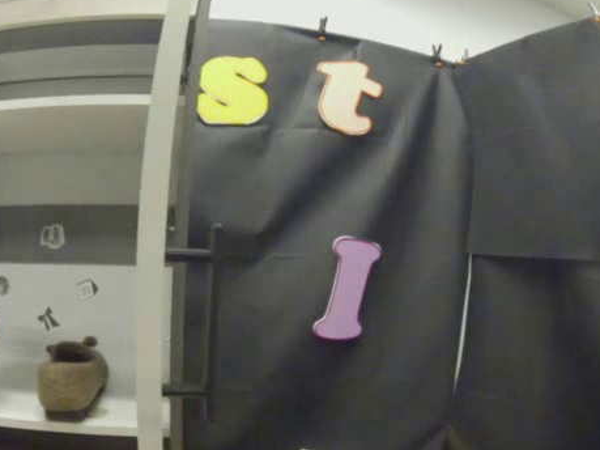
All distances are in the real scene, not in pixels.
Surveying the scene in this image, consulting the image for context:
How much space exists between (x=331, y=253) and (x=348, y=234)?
2.83 inches

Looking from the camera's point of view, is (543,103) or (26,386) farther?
(543,103)

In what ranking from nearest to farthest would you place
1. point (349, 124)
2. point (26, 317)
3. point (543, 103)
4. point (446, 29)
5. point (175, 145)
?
point (175, 145) < point (26, 317) < point (543, 103) < point (349, 124) < point (446, 29)

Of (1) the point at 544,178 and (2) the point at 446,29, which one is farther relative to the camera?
(2) the point at 446,29

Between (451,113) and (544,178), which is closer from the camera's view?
(544,178)

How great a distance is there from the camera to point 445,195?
1155mm

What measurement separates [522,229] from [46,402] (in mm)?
1089

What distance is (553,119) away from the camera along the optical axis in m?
0.880

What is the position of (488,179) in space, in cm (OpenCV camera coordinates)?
(53.4, -16.9, 110.7)

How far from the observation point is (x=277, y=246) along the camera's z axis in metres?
1.039

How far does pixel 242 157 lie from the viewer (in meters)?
1.042

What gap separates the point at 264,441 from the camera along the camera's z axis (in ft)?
3.203

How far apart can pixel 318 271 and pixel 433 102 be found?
27.31 inches

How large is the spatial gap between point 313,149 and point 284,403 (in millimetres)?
762

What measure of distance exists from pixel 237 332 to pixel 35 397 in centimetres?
56.9

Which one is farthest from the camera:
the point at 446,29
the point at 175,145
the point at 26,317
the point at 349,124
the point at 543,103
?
the point at 446,29

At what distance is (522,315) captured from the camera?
944 mm

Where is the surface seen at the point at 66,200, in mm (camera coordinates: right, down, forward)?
(-429, -71, 696)

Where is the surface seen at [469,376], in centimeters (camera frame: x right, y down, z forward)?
(51.1, 46.4, 107.2)

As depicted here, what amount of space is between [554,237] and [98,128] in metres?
0.976

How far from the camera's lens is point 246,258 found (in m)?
1.017

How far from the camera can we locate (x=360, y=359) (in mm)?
1067

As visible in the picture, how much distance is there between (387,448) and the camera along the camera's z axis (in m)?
1.063
